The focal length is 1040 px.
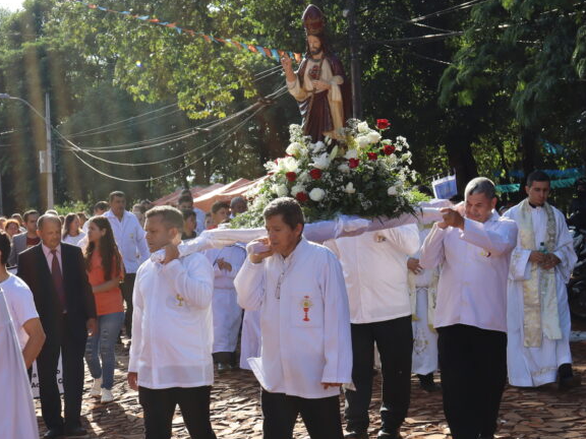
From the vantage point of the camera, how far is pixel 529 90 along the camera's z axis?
17815mm

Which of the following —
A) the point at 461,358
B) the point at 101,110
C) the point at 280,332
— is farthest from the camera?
the point at 101,110

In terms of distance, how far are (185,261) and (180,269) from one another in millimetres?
82

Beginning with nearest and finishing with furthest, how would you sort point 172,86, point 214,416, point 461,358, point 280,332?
point 280,332, point 461,358, point 214,416, point 172,86

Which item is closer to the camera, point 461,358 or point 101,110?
point 461,358

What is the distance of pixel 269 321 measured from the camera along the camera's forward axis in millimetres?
6114

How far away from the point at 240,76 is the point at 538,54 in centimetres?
1273

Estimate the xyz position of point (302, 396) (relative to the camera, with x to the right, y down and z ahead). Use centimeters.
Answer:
(5, 101, 596)

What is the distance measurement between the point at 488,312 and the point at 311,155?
5.85 ft

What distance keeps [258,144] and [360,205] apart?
1273 inches

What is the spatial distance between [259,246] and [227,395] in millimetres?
4530

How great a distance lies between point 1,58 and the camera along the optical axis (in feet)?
195

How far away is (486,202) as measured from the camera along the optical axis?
7700mm

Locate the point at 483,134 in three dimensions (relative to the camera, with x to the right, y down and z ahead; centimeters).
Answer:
(510, -228, 2862)

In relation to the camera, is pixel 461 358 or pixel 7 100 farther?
pixel 7 100

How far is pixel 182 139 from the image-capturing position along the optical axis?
158ft

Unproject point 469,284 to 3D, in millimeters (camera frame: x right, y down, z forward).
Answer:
(1224, 451, 7417)

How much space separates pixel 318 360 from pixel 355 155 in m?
2.38

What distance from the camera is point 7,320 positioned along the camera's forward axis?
402 cm

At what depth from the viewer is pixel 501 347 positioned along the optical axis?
24.6ft

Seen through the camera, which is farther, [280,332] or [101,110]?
[101,110]

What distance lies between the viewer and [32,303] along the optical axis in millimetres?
6767

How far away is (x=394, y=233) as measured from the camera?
8.19 metres
